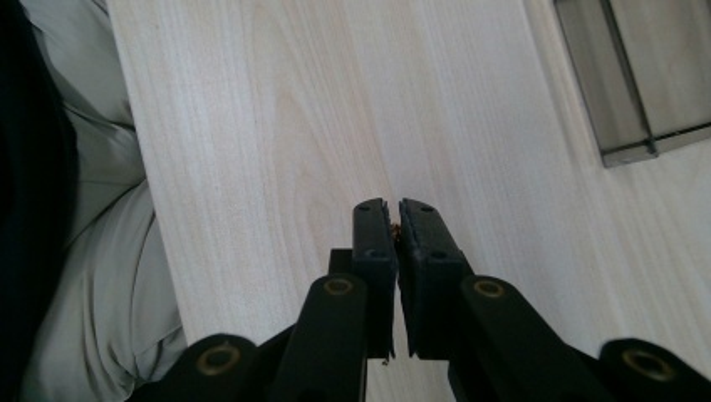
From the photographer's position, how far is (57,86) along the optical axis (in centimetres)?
25.1

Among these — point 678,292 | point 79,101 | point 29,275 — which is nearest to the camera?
point 678,292

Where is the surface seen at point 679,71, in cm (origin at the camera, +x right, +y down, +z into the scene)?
(14.6, -5.8, 16.3)

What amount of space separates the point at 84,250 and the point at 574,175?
1.011ft

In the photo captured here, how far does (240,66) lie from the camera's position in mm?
166

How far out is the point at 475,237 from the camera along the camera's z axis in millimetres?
162

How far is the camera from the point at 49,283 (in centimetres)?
24.7

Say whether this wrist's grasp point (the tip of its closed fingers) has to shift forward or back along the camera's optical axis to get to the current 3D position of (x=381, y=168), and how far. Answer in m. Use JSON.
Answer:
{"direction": "forward", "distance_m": 0.051}

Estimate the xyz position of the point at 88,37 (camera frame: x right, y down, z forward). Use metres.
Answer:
(-0.183, -0.112, 0.248)

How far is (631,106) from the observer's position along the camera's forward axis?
0.448ft

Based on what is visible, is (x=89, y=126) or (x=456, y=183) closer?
(x=456, y=183)

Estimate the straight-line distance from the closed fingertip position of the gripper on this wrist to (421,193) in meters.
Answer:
0.056

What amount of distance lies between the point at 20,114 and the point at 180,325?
16.5 cm

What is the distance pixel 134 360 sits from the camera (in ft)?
0.832

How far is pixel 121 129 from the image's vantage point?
27.6cm

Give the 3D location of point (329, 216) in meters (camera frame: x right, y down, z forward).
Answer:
(-0.011, 0.007, 0.163)

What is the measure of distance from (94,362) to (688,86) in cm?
37.7

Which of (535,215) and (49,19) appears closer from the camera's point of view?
(535,215)

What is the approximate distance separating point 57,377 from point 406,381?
24.3cm

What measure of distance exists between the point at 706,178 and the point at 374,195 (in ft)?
0.486

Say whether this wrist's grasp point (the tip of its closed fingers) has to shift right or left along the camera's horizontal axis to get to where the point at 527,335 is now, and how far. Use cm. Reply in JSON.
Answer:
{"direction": "right", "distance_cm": 1.8}

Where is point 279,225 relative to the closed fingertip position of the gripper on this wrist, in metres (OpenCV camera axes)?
(-0.043, 0.004, 0.051)

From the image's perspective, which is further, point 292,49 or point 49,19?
point 49,19

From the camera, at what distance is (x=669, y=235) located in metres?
0.161

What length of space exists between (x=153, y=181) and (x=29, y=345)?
0.181 metres

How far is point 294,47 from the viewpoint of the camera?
0.166 metres

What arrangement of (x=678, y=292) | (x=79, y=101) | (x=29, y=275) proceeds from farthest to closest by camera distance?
(x=79, y=101) → (x=29, y=275) → (x=678, y=292)
